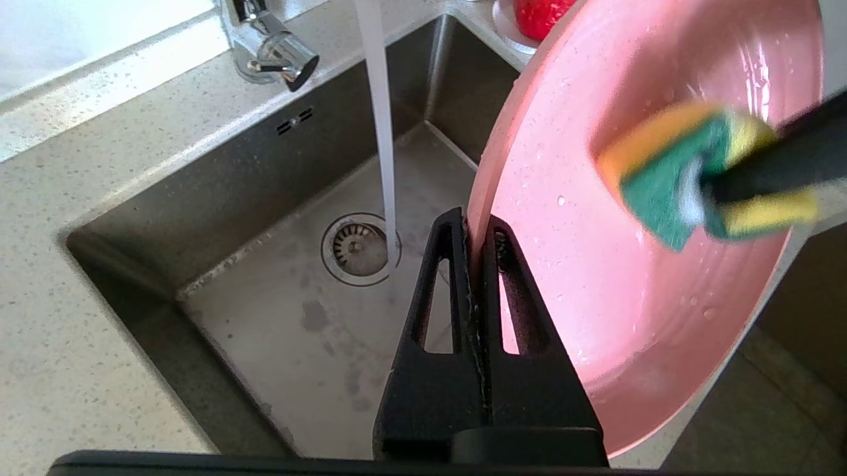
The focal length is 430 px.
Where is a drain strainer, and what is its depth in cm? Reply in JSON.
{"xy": [354, 252], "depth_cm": 64.2}
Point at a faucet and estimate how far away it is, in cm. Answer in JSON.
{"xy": [254, 41], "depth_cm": 40.3}
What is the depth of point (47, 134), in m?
0.413
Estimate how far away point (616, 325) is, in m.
0.234
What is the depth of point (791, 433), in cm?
131.2
